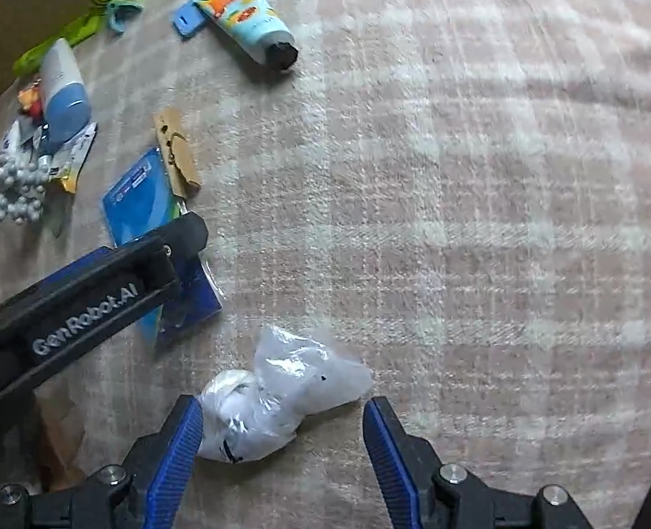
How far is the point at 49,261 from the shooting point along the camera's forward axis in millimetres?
235

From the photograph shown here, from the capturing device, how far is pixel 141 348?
0.195 metres

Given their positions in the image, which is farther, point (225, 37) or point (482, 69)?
point (225, 37)

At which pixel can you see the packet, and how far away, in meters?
(142,196), 0.195 meters

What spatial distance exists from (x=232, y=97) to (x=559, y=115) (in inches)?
6.81

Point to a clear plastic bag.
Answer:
[280, 394]

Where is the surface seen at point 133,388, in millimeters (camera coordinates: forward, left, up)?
(195, 118, -75)

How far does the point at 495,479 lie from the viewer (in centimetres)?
13.4

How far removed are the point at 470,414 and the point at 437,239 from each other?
3.01 inches

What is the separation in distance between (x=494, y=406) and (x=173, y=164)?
0.201 metres

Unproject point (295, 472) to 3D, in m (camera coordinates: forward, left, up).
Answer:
(0.162, 0.013, -0.103)

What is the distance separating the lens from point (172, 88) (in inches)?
8.19

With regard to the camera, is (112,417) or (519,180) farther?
(112,417)

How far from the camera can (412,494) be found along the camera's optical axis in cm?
6.8

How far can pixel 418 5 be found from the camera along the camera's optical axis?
164 mm

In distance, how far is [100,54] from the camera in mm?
244

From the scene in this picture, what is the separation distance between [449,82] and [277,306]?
13.8 centimetres

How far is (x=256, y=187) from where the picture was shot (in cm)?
18.1

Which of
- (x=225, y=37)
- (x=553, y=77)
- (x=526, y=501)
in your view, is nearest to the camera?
(x=526, y=501)
